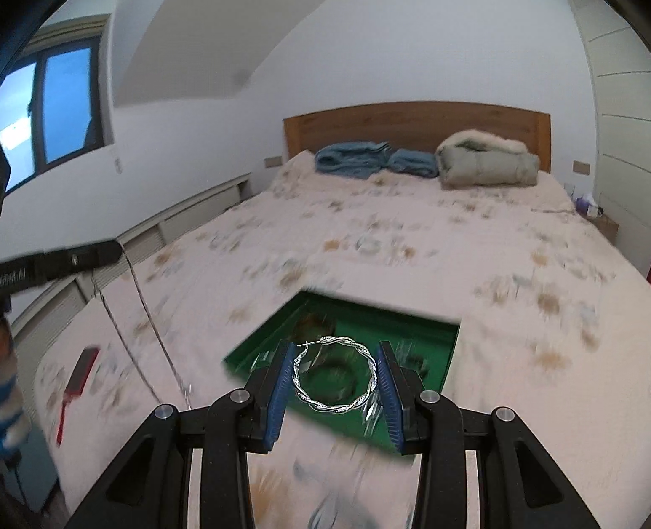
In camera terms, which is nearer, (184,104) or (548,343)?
(548,343)

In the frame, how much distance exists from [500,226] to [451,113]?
1.026 meters

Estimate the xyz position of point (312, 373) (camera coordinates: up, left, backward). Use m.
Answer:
(-0.156, 0.019, -0.350)

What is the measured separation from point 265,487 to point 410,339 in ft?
0.977

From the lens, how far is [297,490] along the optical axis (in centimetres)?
19.8

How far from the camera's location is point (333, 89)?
59.87 inches

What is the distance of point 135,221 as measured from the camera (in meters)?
1.211

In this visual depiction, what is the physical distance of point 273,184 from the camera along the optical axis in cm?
146.4

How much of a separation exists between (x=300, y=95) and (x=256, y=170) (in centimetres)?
75.3

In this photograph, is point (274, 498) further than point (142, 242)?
No

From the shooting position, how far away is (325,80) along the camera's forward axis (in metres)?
1.499

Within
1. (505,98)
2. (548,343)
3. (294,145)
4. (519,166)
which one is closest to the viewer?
(548,343)

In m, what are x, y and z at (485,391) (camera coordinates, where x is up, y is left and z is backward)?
(-0.162, -0.207, -0.260)

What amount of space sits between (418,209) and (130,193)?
1.500m

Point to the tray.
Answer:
(449, 350)

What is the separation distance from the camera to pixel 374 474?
0.206 meters

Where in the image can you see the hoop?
[335,374]

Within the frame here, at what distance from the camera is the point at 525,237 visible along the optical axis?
0.608 metres

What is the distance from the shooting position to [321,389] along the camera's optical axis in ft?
1.065
